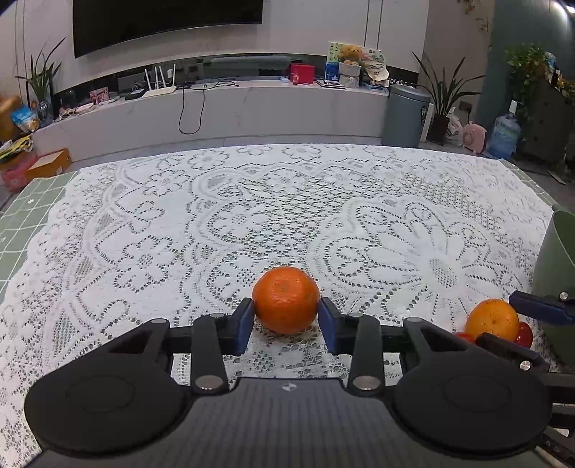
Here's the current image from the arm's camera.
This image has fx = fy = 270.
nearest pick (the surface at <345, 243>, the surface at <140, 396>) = The surface at <140, 396>.
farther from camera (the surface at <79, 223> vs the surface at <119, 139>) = The surface at <119, 139>.
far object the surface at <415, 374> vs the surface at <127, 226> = The surface at <127, 226>.
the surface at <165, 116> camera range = 129.8 centimeters.
